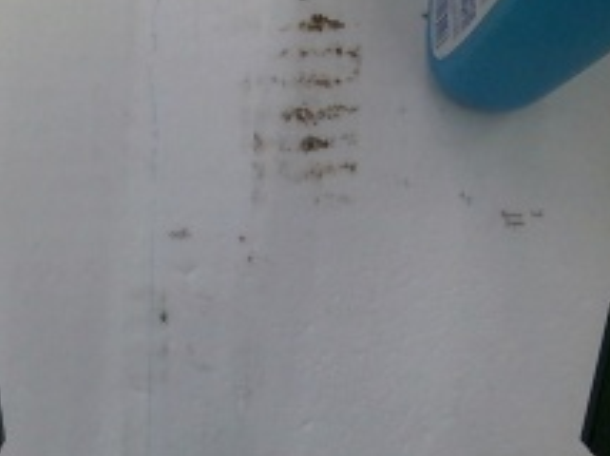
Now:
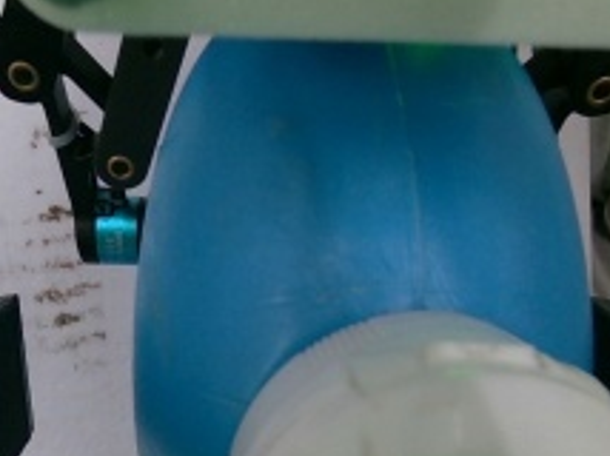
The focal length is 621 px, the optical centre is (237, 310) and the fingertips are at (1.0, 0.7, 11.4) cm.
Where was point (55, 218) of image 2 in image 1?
[317, 27]
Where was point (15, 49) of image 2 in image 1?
out of view
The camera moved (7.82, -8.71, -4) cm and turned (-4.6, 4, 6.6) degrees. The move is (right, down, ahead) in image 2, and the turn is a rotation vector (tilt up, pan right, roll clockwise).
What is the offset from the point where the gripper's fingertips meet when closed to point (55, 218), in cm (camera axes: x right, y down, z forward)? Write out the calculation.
Same point in image 1: (317, 27)
Lens distortion: small
With the camera's turn undone = (317, 27) rotated by (4.6, -4, -6.6) degrees = (239, -39)
Disparity in y = -39 − 218 = -257 px
Pixels from centre = -39 − 310 = -349 px
Depth = (focal length × move down − pixels from centre × move ahead) ÷ disparity = (621 × (-8.71) − (-349) × (-4)) ÷ (-257) = (-5408.91 − 1396) ÷ (-257) = -6804.91 ÷ (-257) = 26.5 cm
Right of the camera = (x − centre x) × depth ÷ focal length = (55 − 237) × 26.5 ÷ 621 = -7.8 cm
Down from the camera = (y − centre y) × depth ÷ focal length = (218 − 310) × 26.5 ÷ 621 = -3.9 cm
From the fingertips = (right, down, depth) − fingertips = (-7.8, -3.9, 26.5) − (1.0, 0.7, 11.4) = (-8.8, -4.6, 15.1) cm
Between the fingers? no
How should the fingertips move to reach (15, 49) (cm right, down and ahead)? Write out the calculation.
Same point in image 1: out of view, so can't triangulate
Depth by eye ≈ 13.2 cm
Right of the camera = (x − centre x) × depth ÷ focal length = (15 − 237) × 13.2 ÷ 621 = -4.7 cm
Down from the camera = (y − centre y) × depth ÷ focal length = (49 − 310) × 13.2 ÷ 621 = -5.5 cm
From the fingertips = (right, down, depth) − fingertips = (-4.7, -5.5, 13.2) − (1.0, 0.7, 11.4) = (-5.7, -6.2, 1.8) cm
Between the fingers? no
